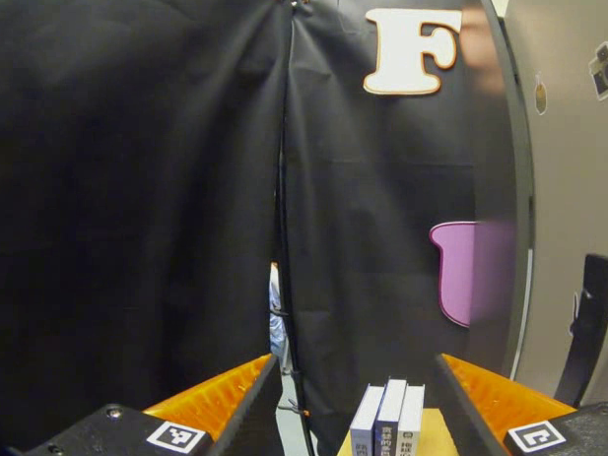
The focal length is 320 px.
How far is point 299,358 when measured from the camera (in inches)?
28.77

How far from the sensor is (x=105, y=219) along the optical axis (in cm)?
34.4

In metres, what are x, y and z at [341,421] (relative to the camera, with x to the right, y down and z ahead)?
(0.077, 0.610, 0.720)

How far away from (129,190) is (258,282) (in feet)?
1.159

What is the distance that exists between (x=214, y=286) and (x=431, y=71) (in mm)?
685

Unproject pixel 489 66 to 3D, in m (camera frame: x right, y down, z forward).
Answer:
(0.247, -0.260, 0.329)

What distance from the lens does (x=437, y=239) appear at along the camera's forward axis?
0.637 meters

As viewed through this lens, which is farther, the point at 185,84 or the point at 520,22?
the point at 185,84

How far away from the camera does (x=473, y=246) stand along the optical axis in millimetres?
598

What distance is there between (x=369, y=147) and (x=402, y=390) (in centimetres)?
57.9

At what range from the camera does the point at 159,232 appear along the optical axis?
42.9 centimetres

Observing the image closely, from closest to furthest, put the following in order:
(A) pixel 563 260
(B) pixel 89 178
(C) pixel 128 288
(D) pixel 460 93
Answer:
(A) pixel 563 260
(B) pixel 89 178
(C) pixel 128 288
(D) pixel 460 93

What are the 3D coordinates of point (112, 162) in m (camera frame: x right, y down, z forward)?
(-0.248, -0.090, 0.342)

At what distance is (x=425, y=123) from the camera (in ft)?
2.007

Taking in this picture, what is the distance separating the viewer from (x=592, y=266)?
10.6 centimetres

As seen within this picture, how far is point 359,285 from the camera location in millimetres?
703

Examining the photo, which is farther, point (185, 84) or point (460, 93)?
point (460, 93)

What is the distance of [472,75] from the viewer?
463mm

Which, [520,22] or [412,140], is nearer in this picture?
[520,22]

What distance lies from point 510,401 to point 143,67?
513 millimetres

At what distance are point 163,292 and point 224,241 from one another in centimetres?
17.0

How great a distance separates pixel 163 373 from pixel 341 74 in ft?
2.588

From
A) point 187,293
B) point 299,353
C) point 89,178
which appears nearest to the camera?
point 89,178
